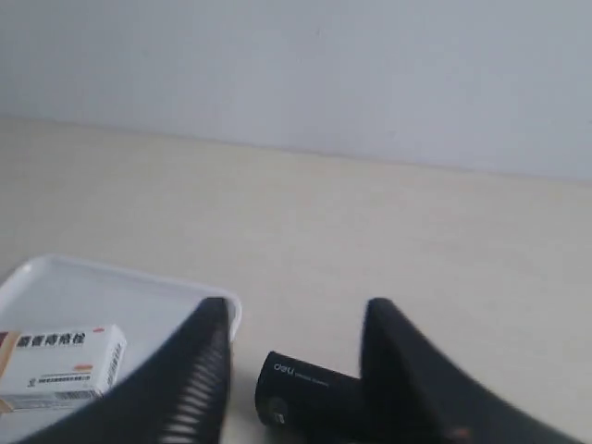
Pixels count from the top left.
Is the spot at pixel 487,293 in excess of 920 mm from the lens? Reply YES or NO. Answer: NO
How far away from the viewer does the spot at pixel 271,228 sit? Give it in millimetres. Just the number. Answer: 517
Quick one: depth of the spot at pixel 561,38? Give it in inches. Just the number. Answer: 17.0
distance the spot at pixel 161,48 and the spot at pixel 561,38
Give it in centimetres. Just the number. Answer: 44.0
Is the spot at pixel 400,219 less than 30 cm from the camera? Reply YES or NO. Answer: NO
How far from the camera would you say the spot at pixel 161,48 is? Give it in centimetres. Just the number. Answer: 56.9
